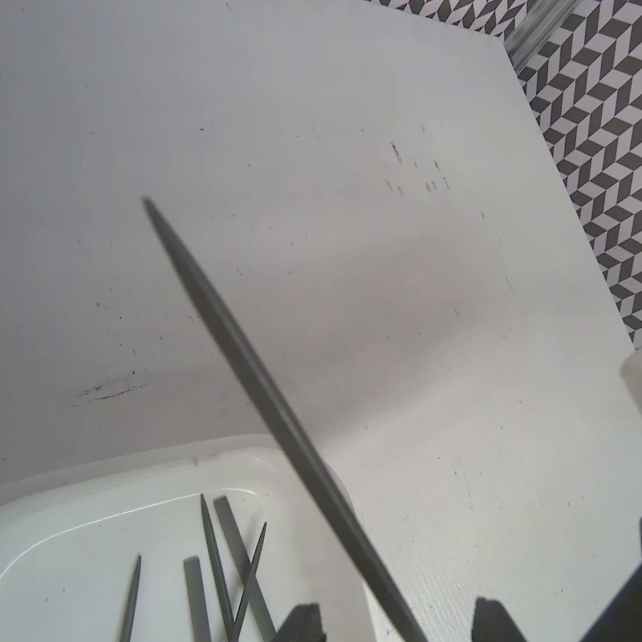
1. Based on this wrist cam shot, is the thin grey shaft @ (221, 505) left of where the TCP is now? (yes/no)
yes
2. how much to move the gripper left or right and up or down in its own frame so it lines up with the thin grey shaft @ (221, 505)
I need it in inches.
left 3 / down 4
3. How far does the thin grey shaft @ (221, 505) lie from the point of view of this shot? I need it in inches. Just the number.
10
